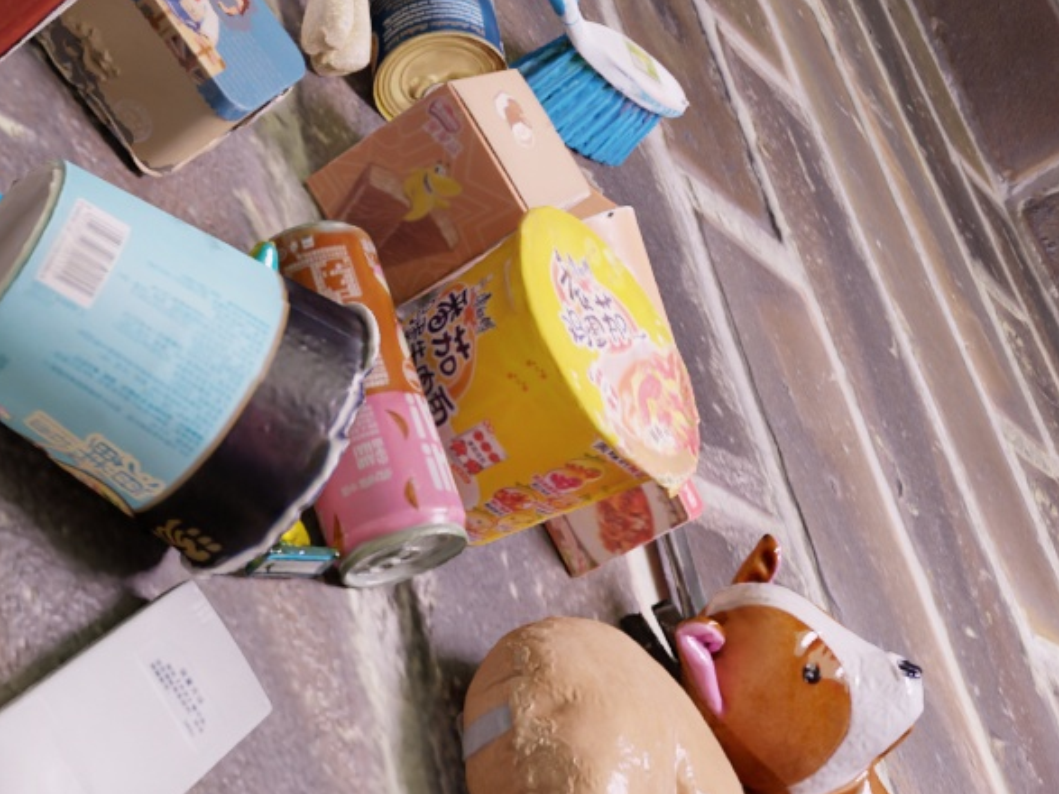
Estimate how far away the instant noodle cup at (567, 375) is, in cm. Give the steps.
Edges: (530, 209), (623, 493)
True size parallel to the image plane ≈ 13.7 cm
Size in pixels = √((623 − 530)² + (493 − 209)²) = 299 px
Focal length ≈ 1660 px
Depth = focal length × true size / size in pixels = 1660 × 13.7 / 299 = 76.1 cm
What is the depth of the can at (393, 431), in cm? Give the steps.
Edges: (294, 226), (412, 579)
True size parallel to the image plane ≈ 15.4 cm
Size in pixels = √((412 − 294)² + (579 − 226)²) = 372 px
Depth = focal length × true size / size in pixels = 1660 × 15.4 / 372 = 68.7 cm
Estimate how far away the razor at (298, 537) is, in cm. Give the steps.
Edges: (271, 239), (263, 577)
True size parallel to the image plane ≈ 13.1 cm
Size in pixels = √((271 − 263)² + (577 − 239)²) = 338 px
Depth = focal length × true size / size in pixels = 1660 × 13.1 / 338 = 64.3 cm
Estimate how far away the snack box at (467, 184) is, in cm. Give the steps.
Edges: (322, 217), (527, 84)
True size parallel to the image plane ≈ 12.2 cm
Size in pixels = √((527 − 322)² + (217 − 84)²) = 244 px
Depth = focal length × true size / size in pixels = 1660 × 12.2 / 244 = 83.0 cm
